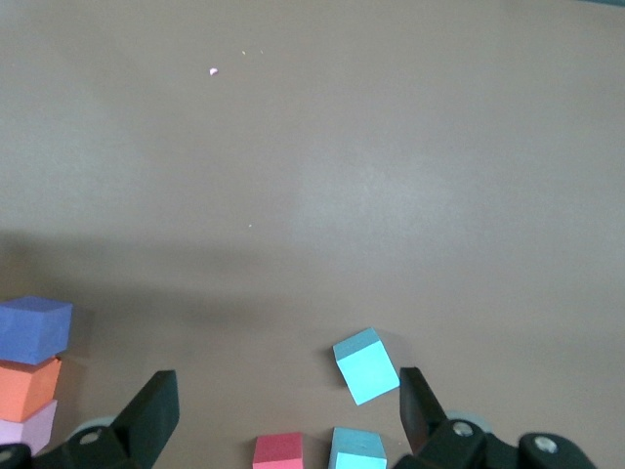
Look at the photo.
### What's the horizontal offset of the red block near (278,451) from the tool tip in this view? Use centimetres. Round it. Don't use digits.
three centimetres left

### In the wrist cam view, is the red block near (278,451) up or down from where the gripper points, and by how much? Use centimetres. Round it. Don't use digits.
twenty-four centimetres down

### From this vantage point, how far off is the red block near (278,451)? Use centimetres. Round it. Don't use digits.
forty-seven centimetres

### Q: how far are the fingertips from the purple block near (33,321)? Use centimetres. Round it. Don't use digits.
forty-two centimetres

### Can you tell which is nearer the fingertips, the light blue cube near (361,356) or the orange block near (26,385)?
the light blue cube

